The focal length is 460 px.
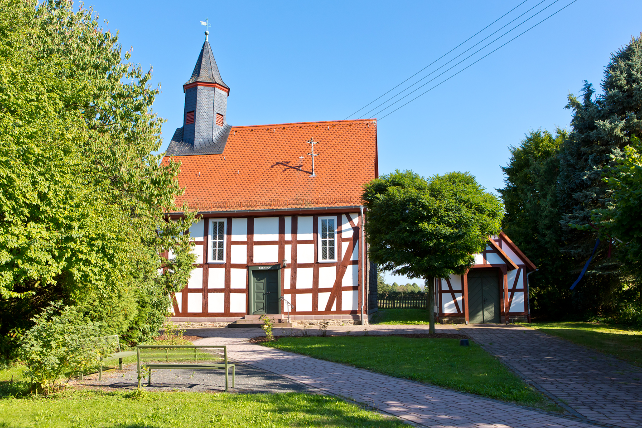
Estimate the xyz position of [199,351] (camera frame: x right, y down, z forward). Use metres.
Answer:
(-2.20, 2.49, 8.27)

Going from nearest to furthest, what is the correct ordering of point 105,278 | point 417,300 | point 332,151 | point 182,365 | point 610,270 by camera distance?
1. point 182,365
2. point 105,278
3. point 610,270
4. point 332,151
5. point 417,300

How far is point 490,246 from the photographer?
18.3 metres

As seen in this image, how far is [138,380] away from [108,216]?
3475mm

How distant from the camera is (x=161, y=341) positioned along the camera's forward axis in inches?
515

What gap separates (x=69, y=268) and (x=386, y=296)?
25760 millimetres

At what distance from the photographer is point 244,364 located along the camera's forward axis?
9844 mm

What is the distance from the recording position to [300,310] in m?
18.8

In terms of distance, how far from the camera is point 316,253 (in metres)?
18.9

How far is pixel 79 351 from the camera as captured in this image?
7.21m

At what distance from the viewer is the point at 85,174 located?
10.1 meters

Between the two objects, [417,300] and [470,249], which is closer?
[470,249]

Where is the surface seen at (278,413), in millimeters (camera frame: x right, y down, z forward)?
(-544, 2582, 5914)

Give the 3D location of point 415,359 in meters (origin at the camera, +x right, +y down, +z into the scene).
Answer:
(2.04, 3.14, 9.84)

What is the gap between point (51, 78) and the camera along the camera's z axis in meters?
9.26

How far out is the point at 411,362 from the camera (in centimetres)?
952

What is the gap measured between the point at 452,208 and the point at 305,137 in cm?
1090

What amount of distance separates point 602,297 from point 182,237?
17.5 m

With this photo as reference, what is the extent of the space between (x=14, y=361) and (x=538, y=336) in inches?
544

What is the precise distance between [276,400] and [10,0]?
10.4 metres

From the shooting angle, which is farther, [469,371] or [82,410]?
[469,371]

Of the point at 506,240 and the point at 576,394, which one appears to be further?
the point at 506,240

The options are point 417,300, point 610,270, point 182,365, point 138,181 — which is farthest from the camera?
point 417,300
